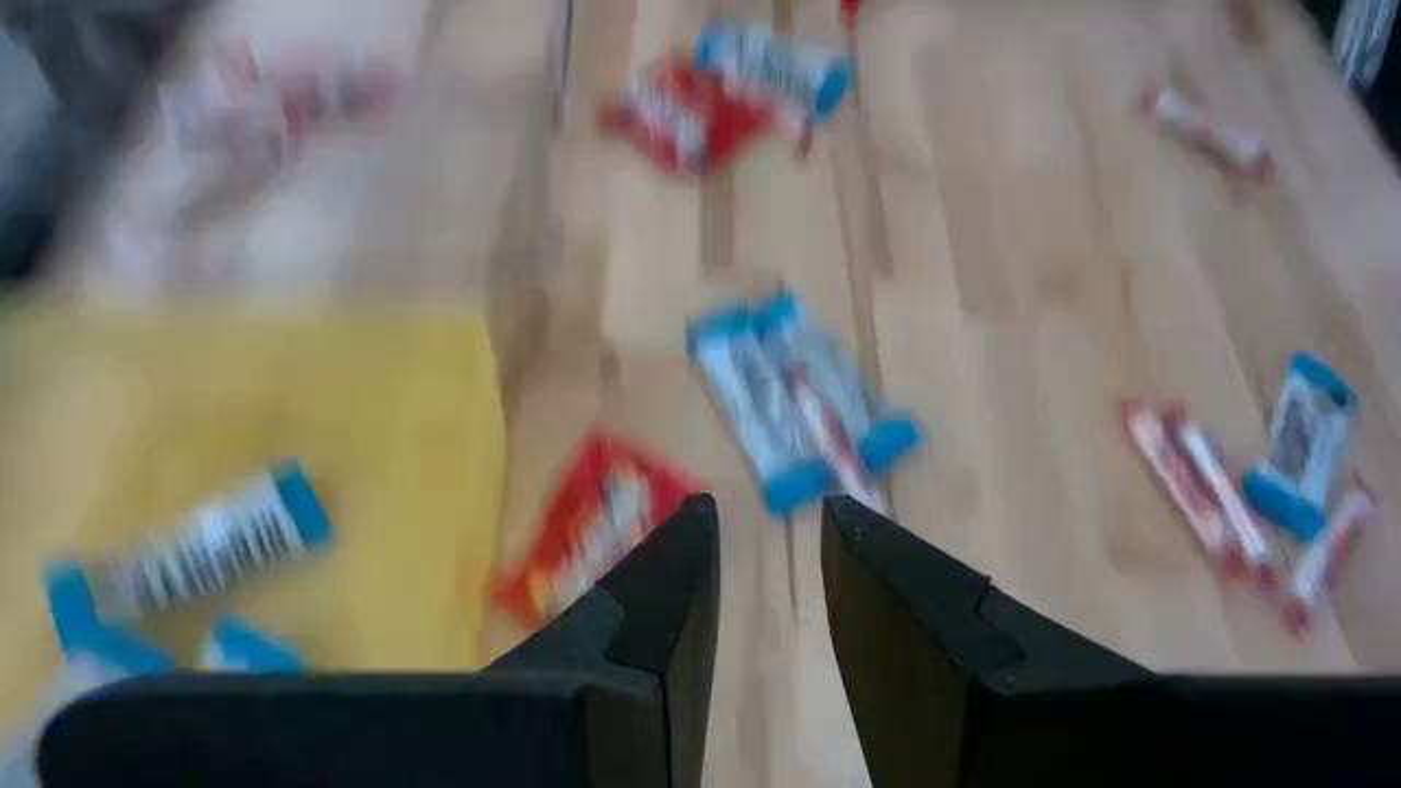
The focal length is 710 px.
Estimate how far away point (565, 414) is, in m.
0.32
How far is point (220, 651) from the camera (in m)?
0.25
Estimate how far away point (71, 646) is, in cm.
25.0
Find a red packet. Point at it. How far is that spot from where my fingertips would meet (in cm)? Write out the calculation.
Where the fingertips would meet: at (772, 524), depth ~ 11.0 cm
Red packet: at (692, 123), depth ~ 39.0 cm
Ahead = object depth - fingertip depth = 39.0 - 11.0 = 28.0 cm
Right of the fingertips ~ -1.8 cm
Down from the fingertips ~ -17.2 cm
Straight-line distance = sqrt(ahead**2 + right**2 + down**2) = sqrt(28.0**2 + (-1.8)**2 + (-17.2)**2) = 32.9 cm
